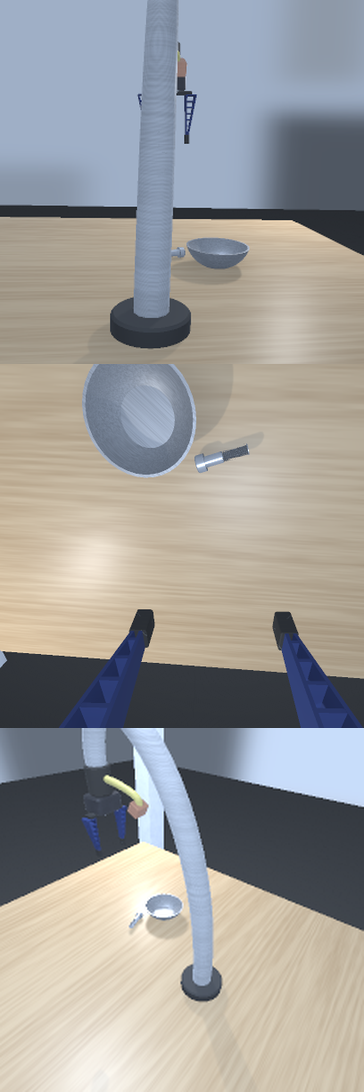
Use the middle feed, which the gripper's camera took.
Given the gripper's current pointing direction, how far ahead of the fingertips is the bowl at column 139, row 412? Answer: 20.2 centimetres
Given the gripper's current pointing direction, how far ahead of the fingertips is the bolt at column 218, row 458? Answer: 18.7 centimetres
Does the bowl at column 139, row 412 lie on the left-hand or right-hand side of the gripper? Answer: left
